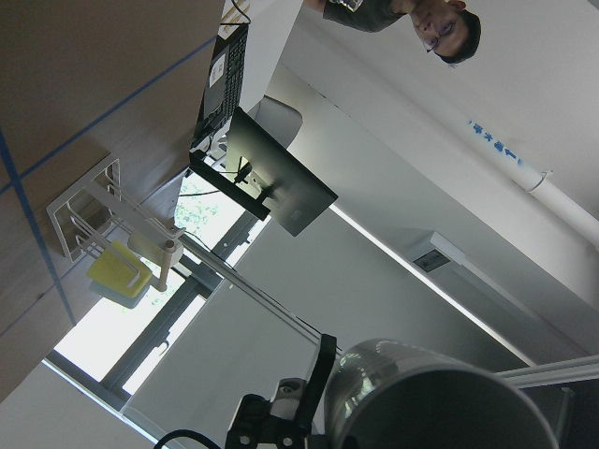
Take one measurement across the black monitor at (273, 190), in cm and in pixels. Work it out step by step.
Physical span ≈ 31.1 cm
Endpoints: (226, 148), (309, 222)
Apparent span = sqrt((309 - 226)^2 + (222 - 148)^2) = 111 px
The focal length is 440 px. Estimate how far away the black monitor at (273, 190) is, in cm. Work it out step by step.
Depth = focal length * physical span / apparent span = 440 * 31.1 / 111 = 123.3 cm
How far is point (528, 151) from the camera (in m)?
2.690
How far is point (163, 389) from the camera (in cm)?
230.8
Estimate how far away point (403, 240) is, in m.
2.860
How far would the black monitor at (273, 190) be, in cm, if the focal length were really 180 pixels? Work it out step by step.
Depth = focal length * physical span / apparent span = 180 * 31.1 / 111 = 50.4 cm
